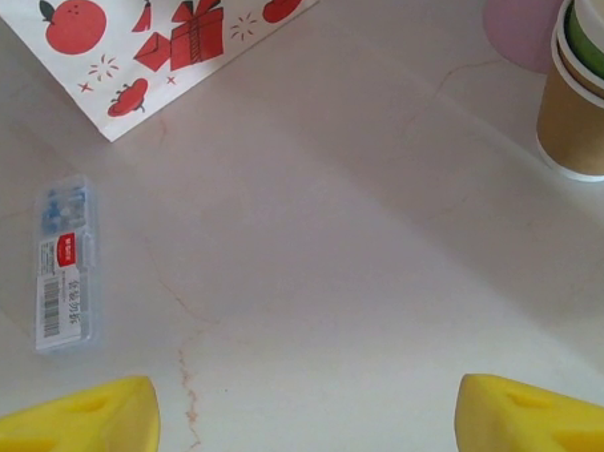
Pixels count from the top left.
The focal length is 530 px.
A scanner reads this picture one horizontal line at a time, beginning with the bottom line. Which of the tan lidless paper cup at <591, 136> or the green coffee cup at <596, 61> does it reach first?
(a) the tan lidless paper cup
(b) the green coffee cup
(a) the tan lidless paper cup
If air were blown at the green coffee cup at <596, 61> from the outside inward toward the photo's middle, which way would the green coffee cup at <596, 61> be pushed, right or left?
(a) left
(b) right
(a) left
If the gripper and the green coffee cup at <596, 61> were listed in the camera's left-to-right order, would the green coffee cup at <596, 61> come last?
(a) yes
(b) no
(a) yes
If a spotlight crossed the photo starting at the right edge, would it light the tan lidless paper cup at <591, 136> before or after lighting the centre?
(a) after
(b) before
(b) before
